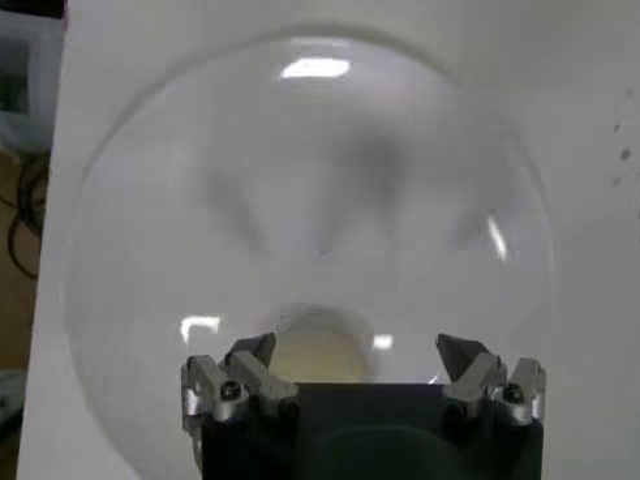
point (121, 247) z distance from camera: 10.9 inches
camera depth of point (76, 395): 11.4 inches
spatial distance point (297, 129) to point (455, 46): 5.2 inches
direct distance the baozi at (316, 354)–point (290, 81): 6.9 inches
